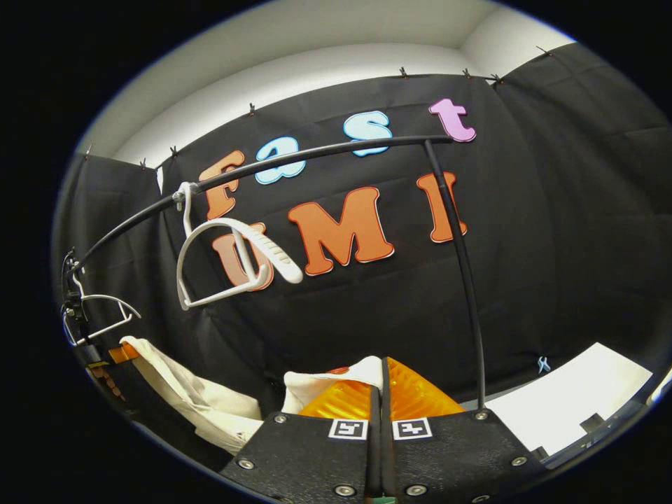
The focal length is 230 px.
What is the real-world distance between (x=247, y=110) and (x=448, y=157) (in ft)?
3.588

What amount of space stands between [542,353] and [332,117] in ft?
6.075

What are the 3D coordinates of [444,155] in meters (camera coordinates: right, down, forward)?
(0.440, -0.473, 0.788)

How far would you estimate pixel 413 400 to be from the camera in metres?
0.079

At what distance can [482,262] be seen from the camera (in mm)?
791

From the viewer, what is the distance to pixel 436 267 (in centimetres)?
82.5

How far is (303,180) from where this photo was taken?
0.897 metres

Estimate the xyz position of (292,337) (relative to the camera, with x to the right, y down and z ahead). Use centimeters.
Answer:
(-21.7, 45.0, 97.4)

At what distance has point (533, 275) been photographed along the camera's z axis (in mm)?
746

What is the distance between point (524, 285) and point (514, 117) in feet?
3.366

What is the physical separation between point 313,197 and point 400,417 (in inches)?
35.20

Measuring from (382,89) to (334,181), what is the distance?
0.630m

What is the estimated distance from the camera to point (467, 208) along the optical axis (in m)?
0.787

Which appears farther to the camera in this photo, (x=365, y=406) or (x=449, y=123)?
(x=449, y=123)

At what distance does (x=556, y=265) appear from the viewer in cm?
71.6

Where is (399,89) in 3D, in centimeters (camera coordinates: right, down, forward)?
(25.9, -92.6, 80.5)

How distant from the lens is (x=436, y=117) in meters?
0.782

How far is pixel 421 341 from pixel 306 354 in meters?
0.549

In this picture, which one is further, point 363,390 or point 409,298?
point 409,298

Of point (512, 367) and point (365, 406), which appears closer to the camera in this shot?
point (365, 406)

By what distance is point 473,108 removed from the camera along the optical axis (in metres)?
0.740
